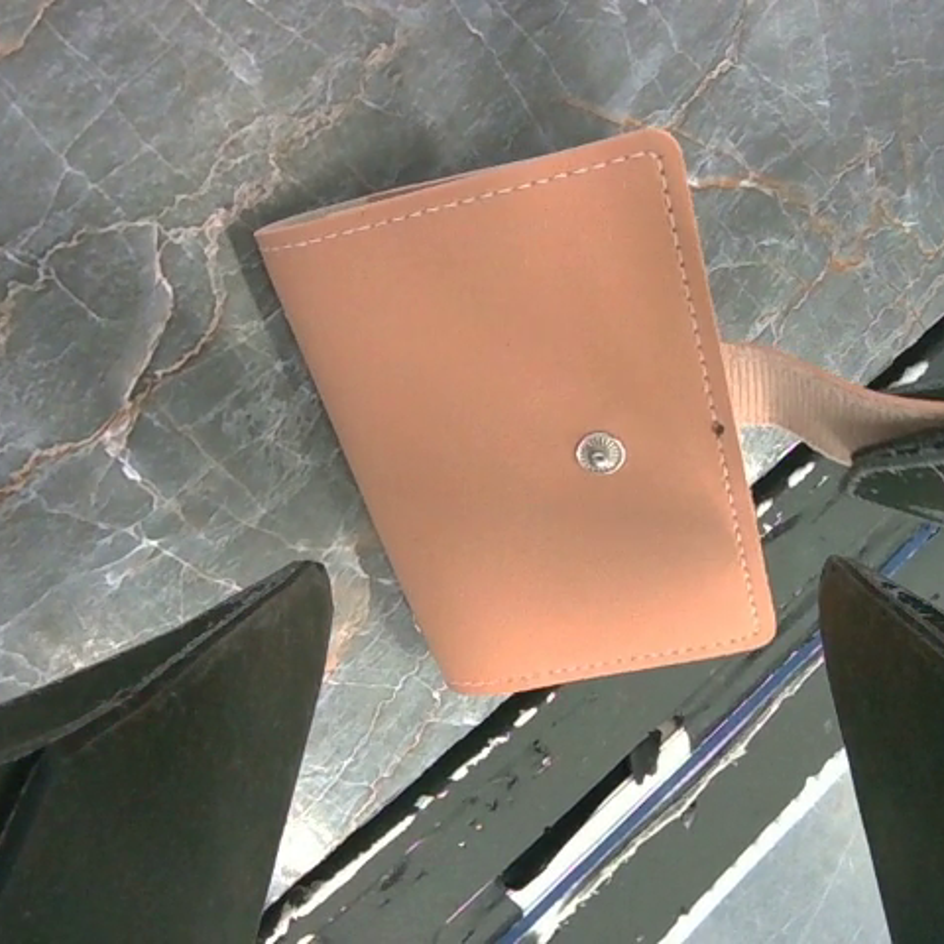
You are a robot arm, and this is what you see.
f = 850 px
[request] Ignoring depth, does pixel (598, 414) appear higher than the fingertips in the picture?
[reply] yes
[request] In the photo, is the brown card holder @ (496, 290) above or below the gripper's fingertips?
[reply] above
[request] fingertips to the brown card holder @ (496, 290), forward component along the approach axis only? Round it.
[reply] approximately 3cm
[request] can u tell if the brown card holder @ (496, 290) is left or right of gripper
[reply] left
